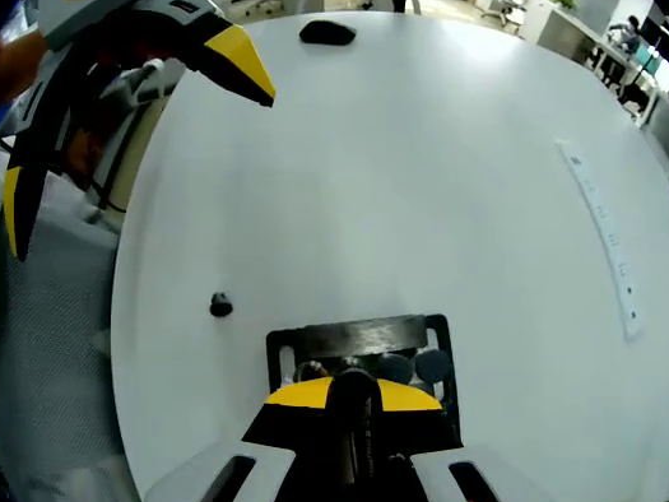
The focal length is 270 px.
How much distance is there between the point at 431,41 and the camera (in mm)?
365

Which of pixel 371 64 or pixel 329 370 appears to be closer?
pixel 329 370

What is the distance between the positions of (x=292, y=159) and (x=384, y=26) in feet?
1.306

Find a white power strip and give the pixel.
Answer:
(603, 235)

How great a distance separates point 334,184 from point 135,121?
6.226 feet

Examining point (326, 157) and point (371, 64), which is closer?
point (326, 157)

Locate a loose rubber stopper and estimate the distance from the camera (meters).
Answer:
(222, 305), 0.192 meters

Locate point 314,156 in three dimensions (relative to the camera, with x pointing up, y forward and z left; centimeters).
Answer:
(9.4, 25.5, 2.1)

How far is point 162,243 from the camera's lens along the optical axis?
0.741 ft

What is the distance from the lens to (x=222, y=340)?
0.634 feet

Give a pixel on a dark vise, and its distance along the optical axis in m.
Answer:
[359, 338], 0.151 m

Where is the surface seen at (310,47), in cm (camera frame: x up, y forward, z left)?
(33.0, 34.8, 4.4)

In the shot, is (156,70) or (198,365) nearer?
(198,365)

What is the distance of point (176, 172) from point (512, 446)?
433mm

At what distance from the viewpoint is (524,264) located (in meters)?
0.209

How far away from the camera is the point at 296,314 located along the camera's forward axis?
200mm

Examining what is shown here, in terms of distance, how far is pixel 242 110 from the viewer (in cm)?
28.9

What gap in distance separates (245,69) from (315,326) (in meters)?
0.143

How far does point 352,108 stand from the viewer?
0.925 ft

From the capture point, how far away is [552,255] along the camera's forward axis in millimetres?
211
